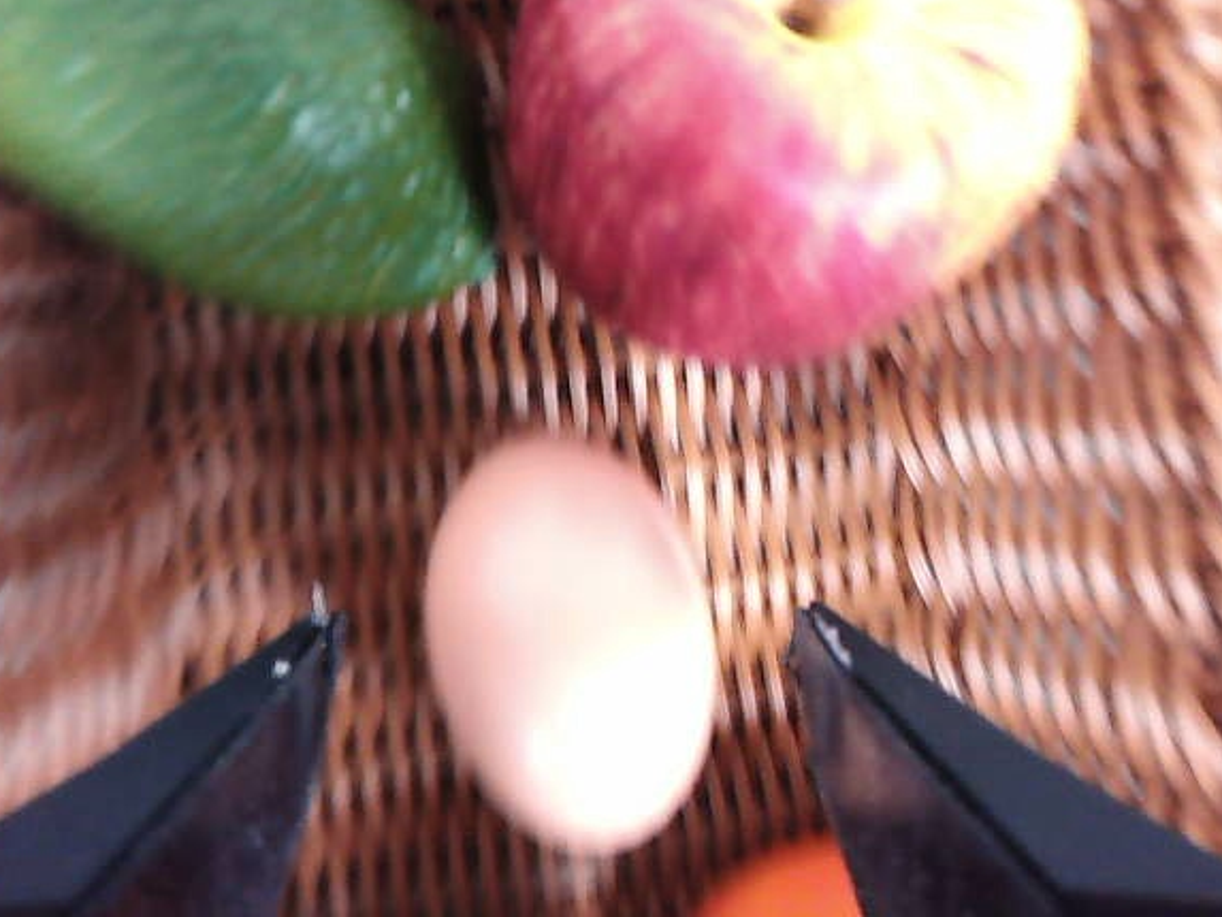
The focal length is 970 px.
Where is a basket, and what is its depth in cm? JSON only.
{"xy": [126, 468], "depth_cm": 15.8}
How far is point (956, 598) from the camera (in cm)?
17.2
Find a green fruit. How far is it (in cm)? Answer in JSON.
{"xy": [182, 65], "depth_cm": 11.0}
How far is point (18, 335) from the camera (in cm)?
14.2
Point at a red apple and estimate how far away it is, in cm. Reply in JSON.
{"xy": [790, 105], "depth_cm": 9.9}
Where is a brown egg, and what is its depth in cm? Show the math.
Pixel: (572, 645)
Edges: (541, 438), (600, 852)
Size in pixels = √((600 − 541)² + (852 − 438)²) = 418 px
True size ≈ 6.1 cm
Depth = focal length × true size ÷ size in pixels = 970 × 6.1 ÷ 418 = 14.2 cm
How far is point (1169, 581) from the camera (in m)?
0.138
